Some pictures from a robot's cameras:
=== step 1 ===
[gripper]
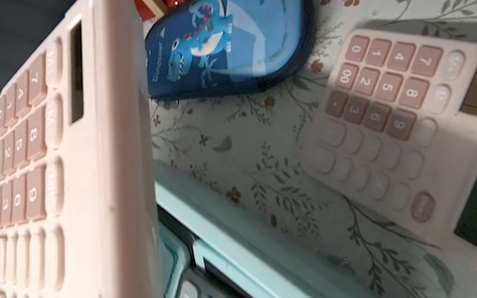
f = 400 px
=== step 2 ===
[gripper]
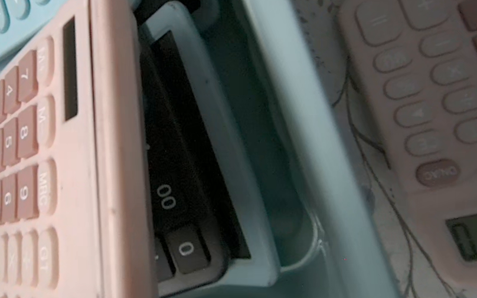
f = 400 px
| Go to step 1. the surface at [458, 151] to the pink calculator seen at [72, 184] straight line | 24.8 cm. |
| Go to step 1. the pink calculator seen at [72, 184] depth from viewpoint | 13.2 cm. |
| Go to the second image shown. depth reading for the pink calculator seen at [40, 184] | 12.6 cm. |
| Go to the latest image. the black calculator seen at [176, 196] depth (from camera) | 15.6 cm. |
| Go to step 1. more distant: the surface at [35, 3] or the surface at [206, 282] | The surface at [35, 3]. |
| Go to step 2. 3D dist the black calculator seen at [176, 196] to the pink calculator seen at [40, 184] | 5.2 cm. |
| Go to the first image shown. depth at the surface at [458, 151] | 29.3 cm. |
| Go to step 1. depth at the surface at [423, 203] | 30.2 cm. |
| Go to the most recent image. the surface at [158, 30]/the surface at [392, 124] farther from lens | The surface at [392, 124]. |
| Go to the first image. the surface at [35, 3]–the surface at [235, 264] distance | 60.6 cm. |
